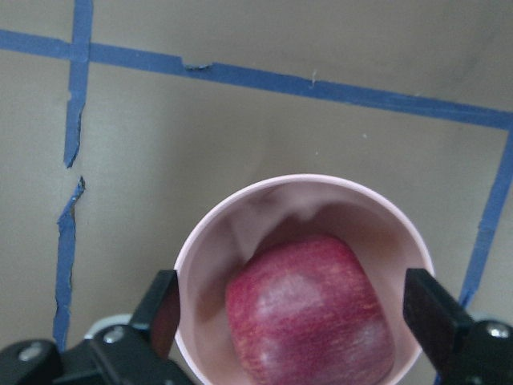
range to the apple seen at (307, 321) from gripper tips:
1.7 centimeters
